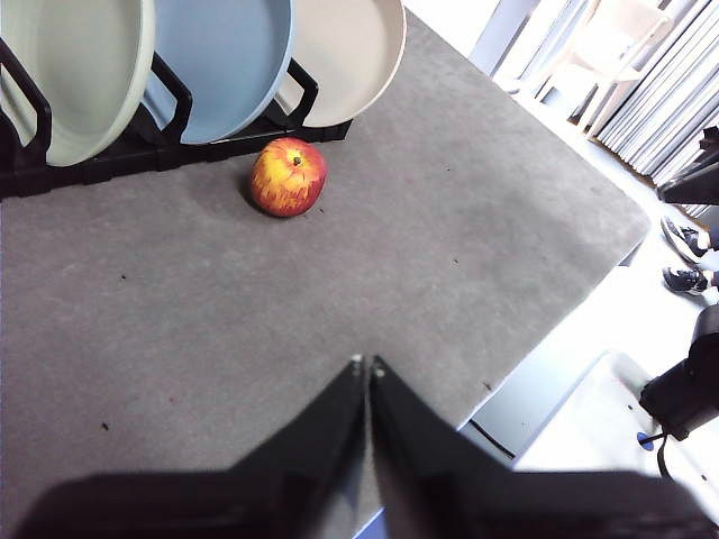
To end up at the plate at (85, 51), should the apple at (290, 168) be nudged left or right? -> Left
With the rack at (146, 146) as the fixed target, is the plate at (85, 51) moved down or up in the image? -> Down
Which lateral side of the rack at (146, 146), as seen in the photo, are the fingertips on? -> Right
